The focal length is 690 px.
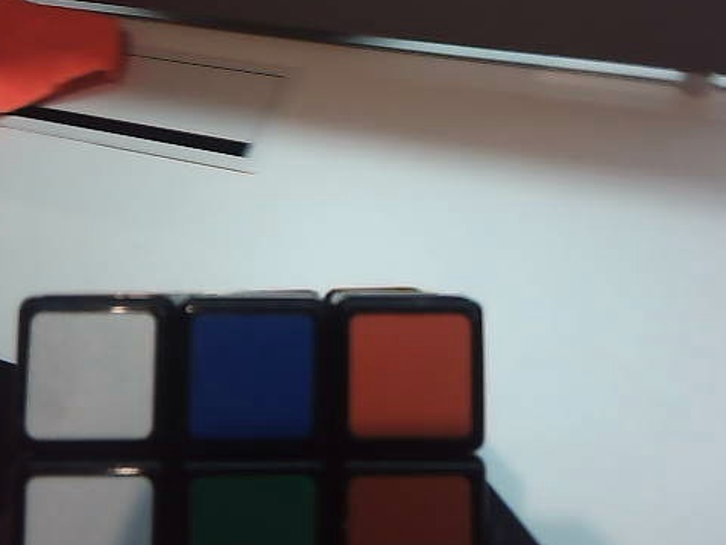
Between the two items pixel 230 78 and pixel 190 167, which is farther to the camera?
pixel 230 78

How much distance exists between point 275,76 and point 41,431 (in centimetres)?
53.6

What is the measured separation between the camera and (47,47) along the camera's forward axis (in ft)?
1.969

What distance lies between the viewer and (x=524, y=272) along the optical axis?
45.5 centimetres

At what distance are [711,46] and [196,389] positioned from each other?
50.7cm

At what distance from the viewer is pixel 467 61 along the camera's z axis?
567 mm

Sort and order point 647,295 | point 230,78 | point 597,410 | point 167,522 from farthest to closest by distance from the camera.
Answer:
point 230,78 > point 647,295 > point 597,410 > point 167,522

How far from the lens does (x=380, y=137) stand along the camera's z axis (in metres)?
0.531

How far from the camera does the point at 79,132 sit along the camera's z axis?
1.859 feet

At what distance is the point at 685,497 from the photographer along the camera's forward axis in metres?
0.374

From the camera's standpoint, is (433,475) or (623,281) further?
(623,281)

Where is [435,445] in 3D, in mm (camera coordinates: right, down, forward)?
(8, 20, 83)

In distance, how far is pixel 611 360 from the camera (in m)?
0.417

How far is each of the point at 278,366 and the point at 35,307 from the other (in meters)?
0.029

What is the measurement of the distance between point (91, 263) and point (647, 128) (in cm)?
41.6

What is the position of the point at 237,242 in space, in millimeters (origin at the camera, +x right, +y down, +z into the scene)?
(-90, -22, 490)

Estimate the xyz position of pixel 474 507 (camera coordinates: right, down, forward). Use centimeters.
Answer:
(1.3, 2.8, 8.4)

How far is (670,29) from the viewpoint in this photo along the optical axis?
478 mm

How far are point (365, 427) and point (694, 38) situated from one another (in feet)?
1.615

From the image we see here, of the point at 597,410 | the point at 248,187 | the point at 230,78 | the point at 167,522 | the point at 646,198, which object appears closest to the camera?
the point at 167,522

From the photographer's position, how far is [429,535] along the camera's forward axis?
0.083m

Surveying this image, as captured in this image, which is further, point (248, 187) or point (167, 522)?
point (248, 187)

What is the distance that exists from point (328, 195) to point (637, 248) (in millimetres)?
212
